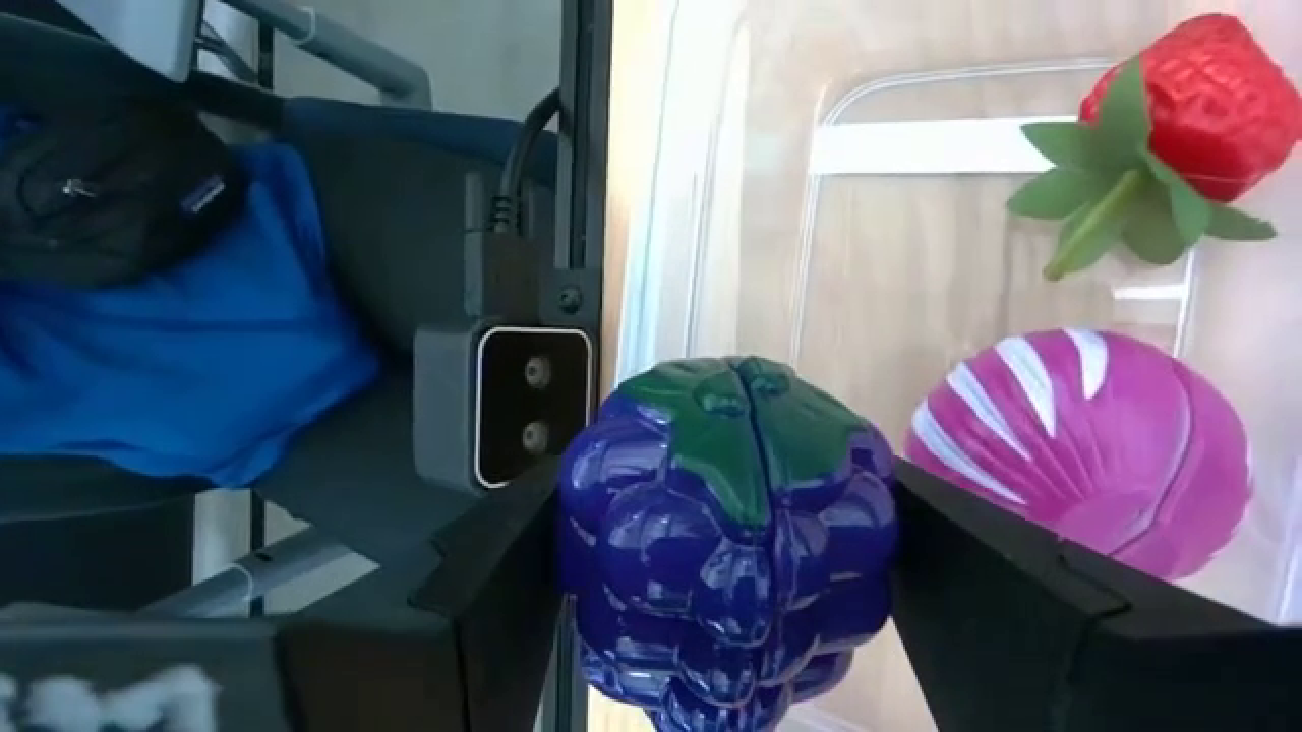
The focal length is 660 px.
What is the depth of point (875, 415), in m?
0.17
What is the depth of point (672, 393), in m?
0.09
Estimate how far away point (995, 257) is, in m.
0.15
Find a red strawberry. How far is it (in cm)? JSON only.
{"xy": [1223, 94], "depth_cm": 10.6}
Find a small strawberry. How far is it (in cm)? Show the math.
Location: (1187, 131)
Endpoints: (1103, 77), (1205, 234)
Span in the image = √((1205 - 1103)² + (234 - 77)²) = 187 px
Real span ≈ 3.4 cm
Distance = focal length × real span / span in the image = 660 × 3.4 / 187 = 12.0 cm
